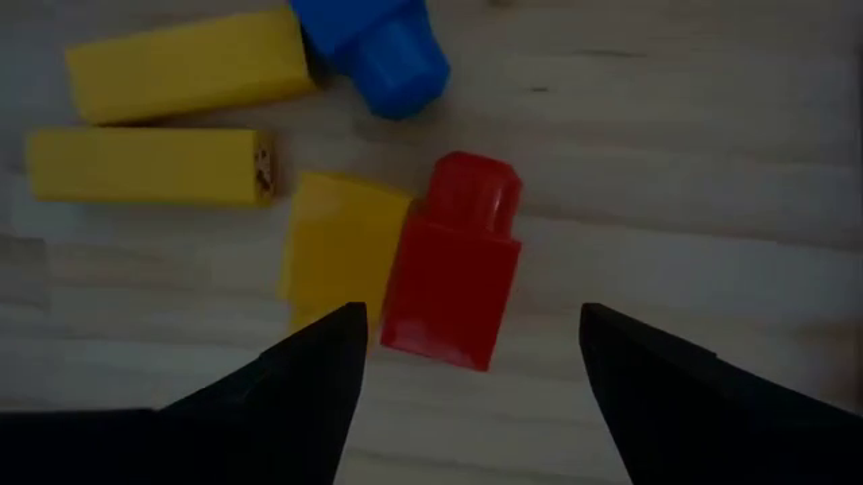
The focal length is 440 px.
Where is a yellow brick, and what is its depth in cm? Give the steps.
Location: (348, 210)
Edge pixels: (287, 245), (389, 272)
Span in pixels = √((389 - 287)² + (272 - 245)²) = 106 px
Actual span ≈ 3.0 cm
Distance from the camera = focal length × actual span / span in pixels = 440 × 3.0 / 106 = 12.5 cm
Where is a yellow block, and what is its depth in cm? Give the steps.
Location: (217, 62)
Edge pixels: (181, 26), (196, 110)
Span in pixels = √((196 - 181)² + (110 - 26)²) = 85 px
Actual span ≈ 2.5 cm
Distance from the camera = focal length × actual span / span in pixels = 440 × 2.5 / 85 = 12.9 cm
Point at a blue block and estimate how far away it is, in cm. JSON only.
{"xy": [370, 34], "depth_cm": 11.5}
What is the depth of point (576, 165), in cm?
14.5
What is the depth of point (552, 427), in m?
0.158
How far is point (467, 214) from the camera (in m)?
0.121
